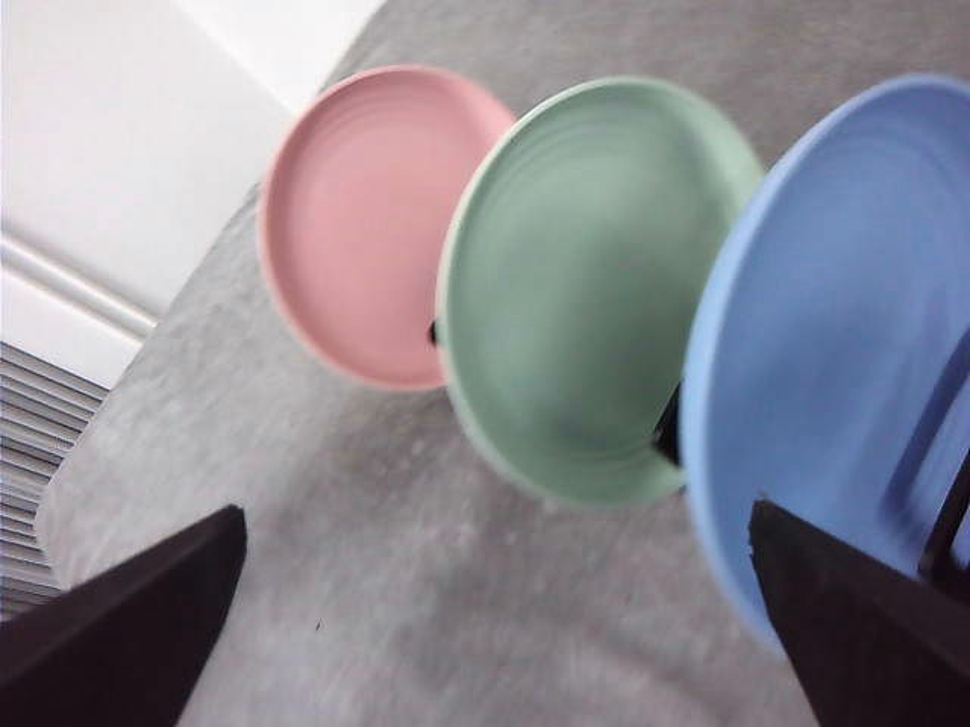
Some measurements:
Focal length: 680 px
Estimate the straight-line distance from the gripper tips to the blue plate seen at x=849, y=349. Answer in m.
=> About 0.194 metres.
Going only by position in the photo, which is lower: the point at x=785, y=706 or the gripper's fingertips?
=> The point at x=785, y=706.
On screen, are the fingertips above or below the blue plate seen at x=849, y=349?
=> Below.
